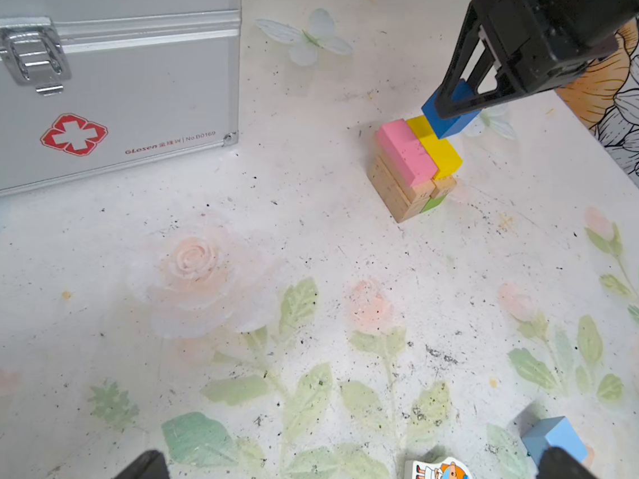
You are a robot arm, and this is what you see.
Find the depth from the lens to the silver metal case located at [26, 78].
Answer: Depth: 24.5 cm.
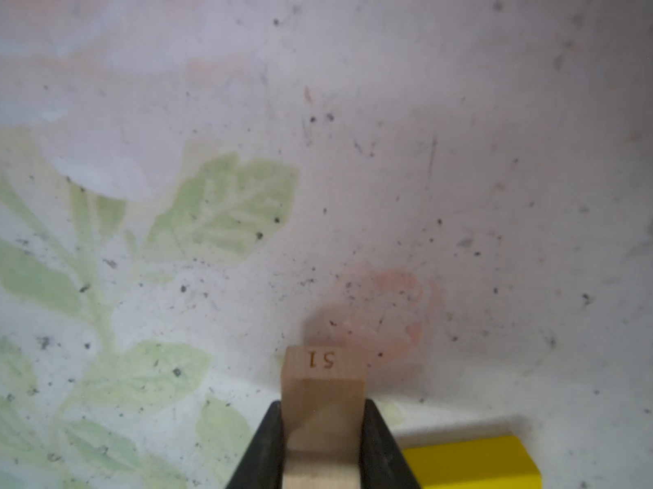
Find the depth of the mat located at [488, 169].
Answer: Depth: 8.1 cm.
